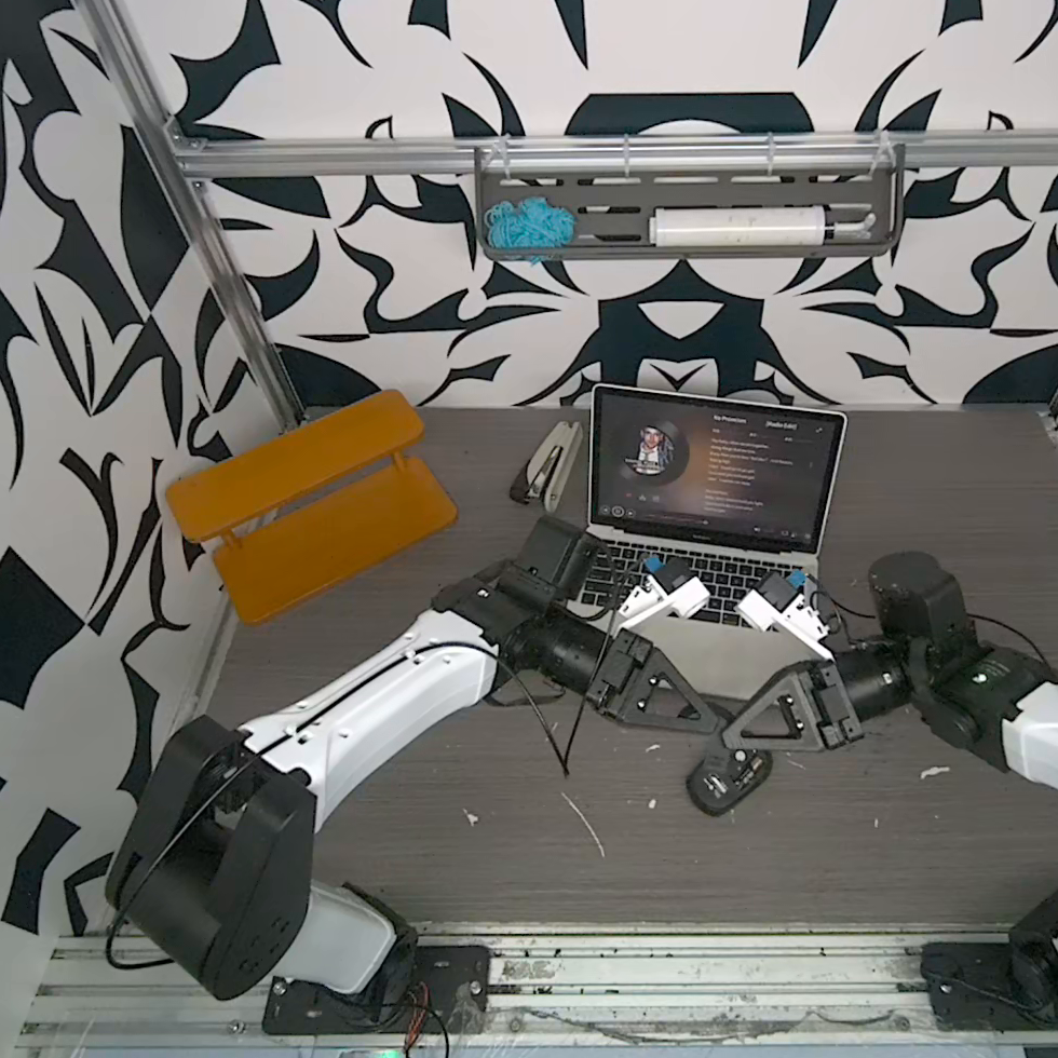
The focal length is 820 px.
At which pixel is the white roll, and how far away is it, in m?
(742, 226), 0.908 m
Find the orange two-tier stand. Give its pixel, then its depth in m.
(296, 509), 1.091 m
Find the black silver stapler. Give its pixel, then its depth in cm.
(547, 476), 110.3 cm
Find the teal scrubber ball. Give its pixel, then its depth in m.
(536, 226), 0.920 m
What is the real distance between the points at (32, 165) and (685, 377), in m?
0.793
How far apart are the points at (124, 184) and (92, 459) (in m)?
0.300
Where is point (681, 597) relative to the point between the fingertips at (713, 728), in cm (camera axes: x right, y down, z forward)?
-2.4, -10.4, 2.7
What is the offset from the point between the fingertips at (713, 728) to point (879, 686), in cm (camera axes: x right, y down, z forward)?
13.2, -3.8, -1.5
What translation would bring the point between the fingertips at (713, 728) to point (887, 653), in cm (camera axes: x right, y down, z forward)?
14.3, -6.2, -0.2
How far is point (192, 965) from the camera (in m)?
0.424
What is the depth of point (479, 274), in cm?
108.5
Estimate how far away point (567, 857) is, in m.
0.842
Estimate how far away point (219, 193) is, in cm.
98.7
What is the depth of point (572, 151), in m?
0.941
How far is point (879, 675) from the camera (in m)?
0.661
